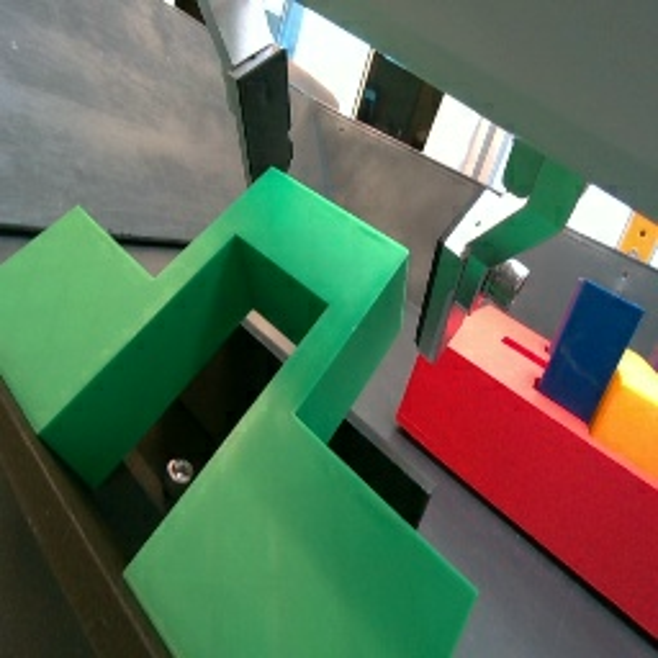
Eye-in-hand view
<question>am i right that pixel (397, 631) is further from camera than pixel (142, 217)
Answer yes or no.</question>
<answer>No.</answer>
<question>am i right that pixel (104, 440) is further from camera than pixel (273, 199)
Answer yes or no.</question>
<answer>No.</answer>
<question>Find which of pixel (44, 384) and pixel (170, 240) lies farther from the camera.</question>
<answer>Pixel (170, 240) is further.</answer>
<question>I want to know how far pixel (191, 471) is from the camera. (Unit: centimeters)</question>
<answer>Approximately 14.2 cm.</answer>
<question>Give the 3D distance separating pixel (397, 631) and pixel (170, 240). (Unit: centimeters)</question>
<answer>approx 31.9 cm</answer>
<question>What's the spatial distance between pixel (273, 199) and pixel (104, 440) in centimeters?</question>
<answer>Roughly 8.1 cm in a straight line.</answer>
